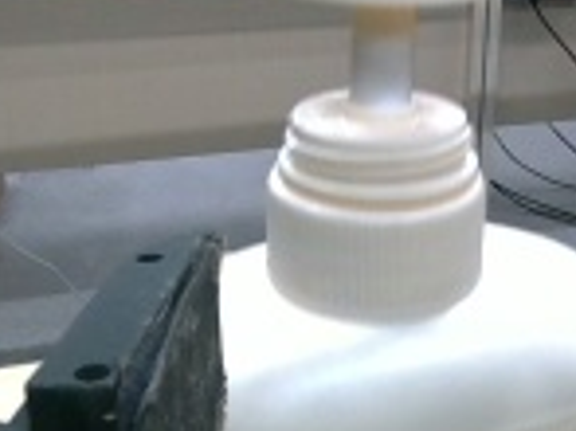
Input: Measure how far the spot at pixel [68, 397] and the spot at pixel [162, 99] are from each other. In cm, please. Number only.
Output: 149
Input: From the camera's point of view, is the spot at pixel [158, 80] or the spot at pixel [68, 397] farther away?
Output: spot at pixel [158, 80]
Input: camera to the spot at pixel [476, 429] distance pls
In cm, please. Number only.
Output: 13
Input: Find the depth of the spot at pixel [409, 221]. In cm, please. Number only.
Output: 14
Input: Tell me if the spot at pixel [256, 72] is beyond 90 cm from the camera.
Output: Yes
